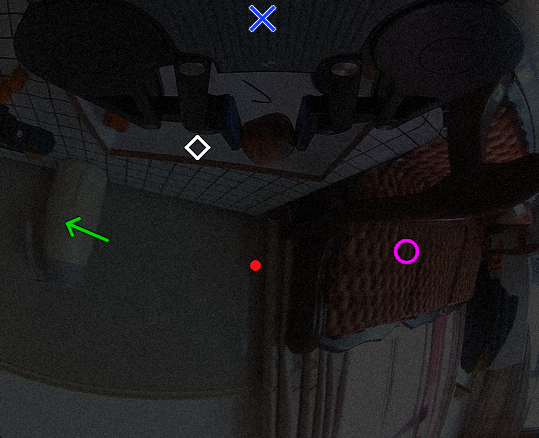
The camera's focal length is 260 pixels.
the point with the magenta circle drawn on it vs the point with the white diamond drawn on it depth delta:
461 mm
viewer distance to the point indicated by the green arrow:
403 mm
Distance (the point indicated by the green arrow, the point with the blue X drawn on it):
542 mm
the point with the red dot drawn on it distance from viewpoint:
775 mm
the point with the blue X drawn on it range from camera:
42 mm
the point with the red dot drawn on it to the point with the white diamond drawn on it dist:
492 mm
